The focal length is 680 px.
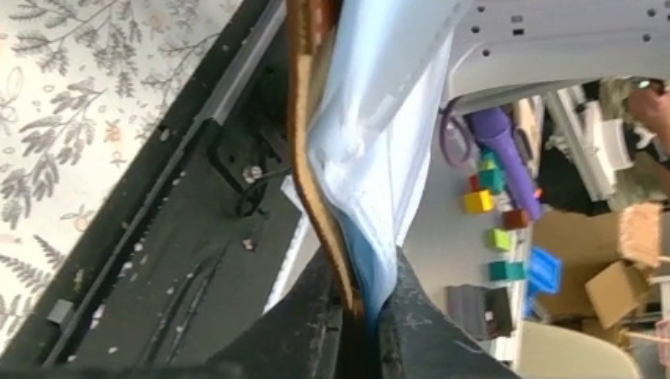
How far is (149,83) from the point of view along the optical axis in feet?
1.53

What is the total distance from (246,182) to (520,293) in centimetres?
59.3

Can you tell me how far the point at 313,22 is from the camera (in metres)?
0.09

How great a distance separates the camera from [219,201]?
0.50 metres

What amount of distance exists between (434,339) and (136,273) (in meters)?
0.36

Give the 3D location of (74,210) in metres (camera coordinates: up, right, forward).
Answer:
(-0.012, -0.151, 0.398)

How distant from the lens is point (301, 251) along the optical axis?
0.56 m

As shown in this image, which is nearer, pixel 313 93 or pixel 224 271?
pixel 313 93

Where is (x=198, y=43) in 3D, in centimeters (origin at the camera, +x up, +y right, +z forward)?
(11.1, -10.3, 51.3)

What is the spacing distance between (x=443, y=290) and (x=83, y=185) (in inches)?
18.57

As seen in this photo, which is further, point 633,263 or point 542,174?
point 633,263

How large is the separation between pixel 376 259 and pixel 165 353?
358 millimetres

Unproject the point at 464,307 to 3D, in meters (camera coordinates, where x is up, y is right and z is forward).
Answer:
(-0.135, 0.148, 0.766)

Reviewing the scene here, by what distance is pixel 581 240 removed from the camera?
326.9 cm

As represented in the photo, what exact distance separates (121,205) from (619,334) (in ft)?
12.07

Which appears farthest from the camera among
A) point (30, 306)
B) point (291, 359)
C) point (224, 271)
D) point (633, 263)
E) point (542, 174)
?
point (633, 263)

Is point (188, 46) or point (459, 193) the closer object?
point (188, 46)

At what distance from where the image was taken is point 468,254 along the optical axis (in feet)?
2.80

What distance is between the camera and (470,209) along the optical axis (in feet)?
2.85

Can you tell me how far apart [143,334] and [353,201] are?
35.4cm

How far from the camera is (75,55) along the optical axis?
420 millimetres

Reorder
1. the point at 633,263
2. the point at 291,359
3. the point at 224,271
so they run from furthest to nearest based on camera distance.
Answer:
the point at 633,263
the point at 224,271
the point at 291,359

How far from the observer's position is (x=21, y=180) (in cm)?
37.5
